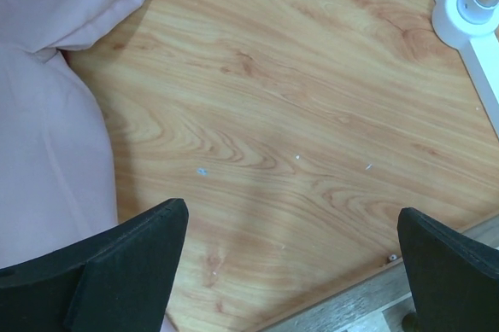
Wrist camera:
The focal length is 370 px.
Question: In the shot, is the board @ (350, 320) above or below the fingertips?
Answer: In the shot, the board @ (350, 320) is below the fingertips.

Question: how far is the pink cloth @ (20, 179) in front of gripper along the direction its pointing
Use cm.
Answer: 6.4 centimeters more.

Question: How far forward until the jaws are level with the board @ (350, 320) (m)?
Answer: About 0.009 meters.

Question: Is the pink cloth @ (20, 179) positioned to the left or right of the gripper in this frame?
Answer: My answer: left.

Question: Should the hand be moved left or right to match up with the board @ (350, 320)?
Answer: For the board @ (350, 320), it's right.

